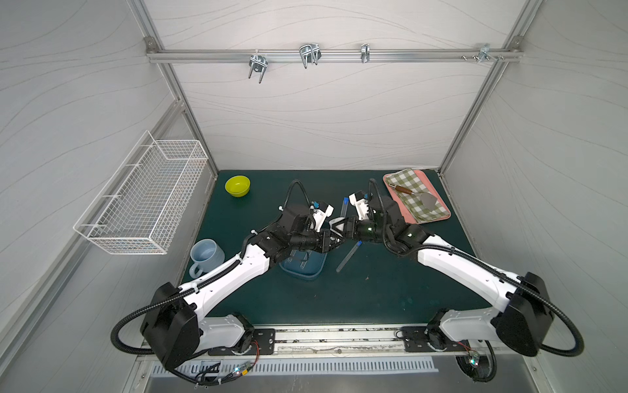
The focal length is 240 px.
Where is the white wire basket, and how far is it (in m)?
(143, 209), 0.696 m
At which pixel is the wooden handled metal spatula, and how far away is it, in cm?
(427, 199), 110.3 cm
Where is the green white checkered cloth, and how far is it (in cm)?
(407, 178), 119.4 cm
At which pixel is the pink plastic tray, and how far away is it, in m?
(421, 176), 1.209 m
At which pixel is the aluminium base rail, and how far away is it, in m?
(351, 339), 0.767 m
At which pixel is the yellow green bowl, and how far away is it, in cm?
(237, 186), 113.9 cm
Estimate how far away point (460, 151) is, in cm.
114.0
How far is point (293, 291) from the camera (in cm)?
85.9
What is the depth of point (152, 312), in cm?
42.5
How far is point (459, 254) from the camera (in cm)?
51.0
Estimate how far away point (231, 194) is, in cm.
111.2
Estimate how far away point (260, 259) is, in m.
0.533
